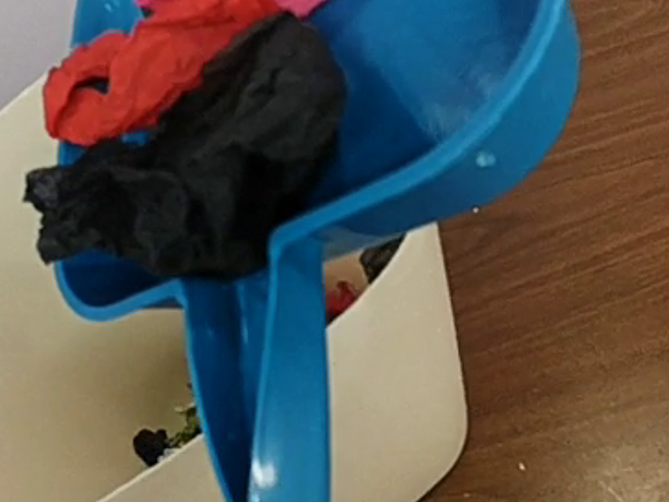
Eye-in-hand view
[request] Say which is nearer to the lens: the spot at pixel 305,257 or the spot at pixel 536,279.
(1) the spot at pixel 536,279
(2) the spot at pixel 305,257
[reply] 2
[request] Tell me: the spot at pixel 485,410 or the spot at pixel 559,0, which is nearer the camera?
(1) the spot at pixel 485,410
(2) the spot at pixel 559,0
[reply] 2
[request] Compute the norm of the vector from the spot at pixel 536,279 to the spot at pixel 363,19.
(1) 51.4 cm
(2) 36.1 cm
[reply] 2
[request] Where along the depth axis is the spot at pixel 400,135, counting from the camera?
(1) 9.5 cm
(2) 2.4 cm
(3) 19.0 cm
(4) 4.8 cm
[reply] 1
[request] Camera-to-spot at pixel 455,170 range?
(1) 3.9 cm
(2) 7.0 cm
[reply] 2
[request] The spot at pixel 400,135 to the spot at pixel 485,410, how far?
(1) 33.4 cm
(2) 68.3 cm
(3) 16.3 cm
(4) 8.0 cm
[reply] 1
